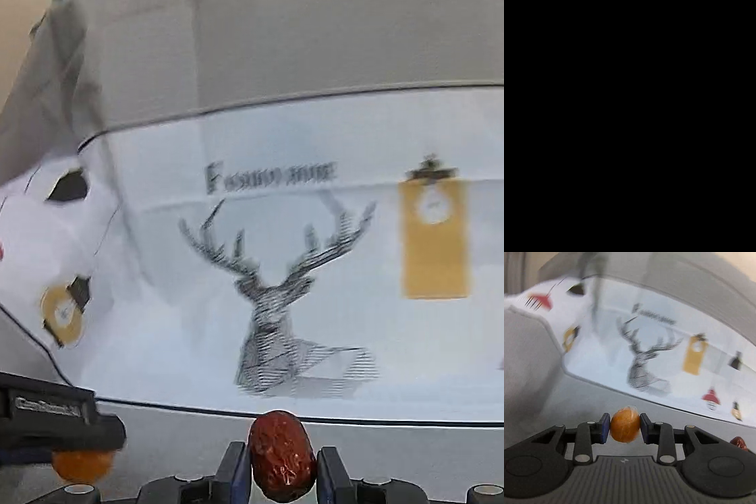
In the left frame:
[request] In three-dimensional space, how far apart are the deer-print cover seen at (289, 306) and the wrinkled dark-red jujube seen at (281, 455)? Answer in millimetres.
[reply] 347 mm.
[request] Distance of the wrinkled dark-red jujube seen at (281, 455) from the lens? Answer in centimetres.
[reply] 12.5 cm.
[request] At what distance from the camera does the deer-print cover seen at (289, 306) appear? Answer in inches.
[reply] 18.6 in.
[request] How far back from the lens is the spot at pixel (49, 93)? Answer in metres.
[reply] 0.627 m.
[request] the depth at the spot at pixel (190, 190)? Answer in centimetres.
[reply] 51.1 cm.
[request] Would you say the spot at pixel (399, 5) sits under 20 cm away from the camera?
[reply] No.
